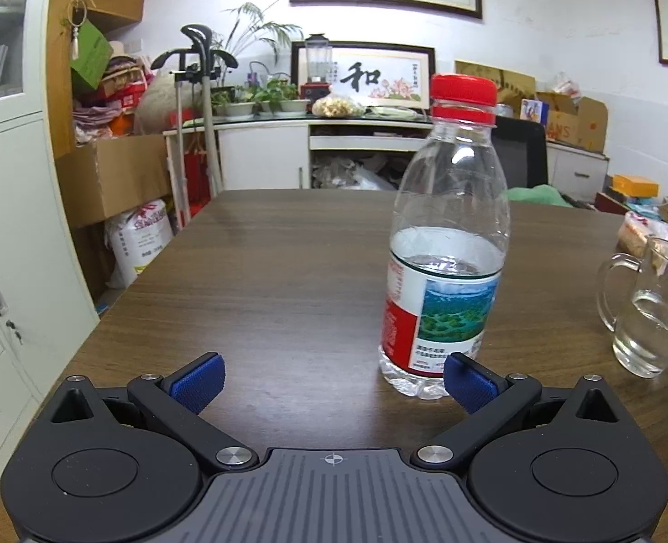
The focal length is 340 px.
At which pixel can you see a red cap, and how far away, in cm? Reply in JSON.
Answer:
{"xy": [464, 91], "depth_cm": 11.6}

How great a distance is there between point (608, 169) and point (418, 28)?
1.319m

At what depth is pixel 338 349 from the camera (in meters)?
0.221

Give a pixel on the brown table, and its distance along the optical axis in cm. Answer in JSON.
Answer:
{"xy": [282, 275], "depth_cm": 30.4}

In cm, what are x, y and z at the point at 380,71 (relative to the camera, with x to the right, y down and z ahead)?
(25.7, -111.4, 165.2)

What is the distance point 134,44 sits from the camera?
1.512 metres

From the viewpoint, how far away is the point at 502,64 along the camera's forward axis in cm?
158.5

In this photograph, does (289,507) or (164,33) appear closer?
(289,507)

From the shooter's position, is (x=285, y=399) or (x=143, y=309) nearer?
(x=285, y=399)

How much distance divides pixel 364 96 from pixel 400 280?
6.024ft

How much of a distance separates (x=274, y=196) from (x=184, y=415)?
470mm

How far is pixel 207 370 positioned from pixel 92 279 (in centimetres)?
167.7

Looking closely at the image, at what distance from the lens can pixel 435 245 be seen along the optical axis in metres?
0.139

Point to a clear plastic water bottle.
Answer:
(446, 257)

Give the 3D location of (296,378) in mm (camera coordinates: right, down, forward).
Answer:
(-23, 65, 197)

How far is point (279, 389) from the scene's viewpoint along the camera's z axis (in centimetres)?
18.9

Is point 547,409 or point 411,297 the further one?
point 411,297

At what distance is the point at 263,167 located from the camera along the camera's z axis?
140.0 cm

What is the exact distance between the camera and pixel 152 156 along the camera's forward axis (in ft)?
4.281

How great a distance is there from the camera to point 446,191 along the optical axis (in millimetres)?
132
